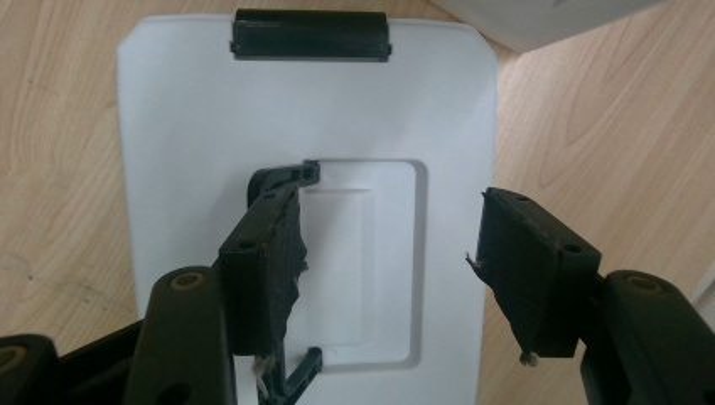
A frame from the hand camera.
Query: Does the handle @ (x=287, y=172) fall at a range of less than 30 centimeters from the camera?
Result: Yes
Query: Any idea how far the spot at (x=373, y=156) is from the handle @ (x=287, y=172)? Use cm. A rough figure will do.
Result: ~5 centimeters
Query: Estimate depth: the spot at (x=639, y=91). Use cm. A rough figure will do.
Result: ~20 centimeters
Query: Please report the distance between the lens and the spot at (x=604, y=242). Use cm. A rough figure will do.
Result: ~22 centimeters
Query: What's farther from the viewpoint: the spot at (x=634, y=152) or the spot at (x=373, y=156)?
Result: The spot at (x=634, y=152)
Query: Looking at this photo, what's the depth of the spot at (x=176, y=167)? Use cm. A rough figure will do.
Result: ~17 centimeters
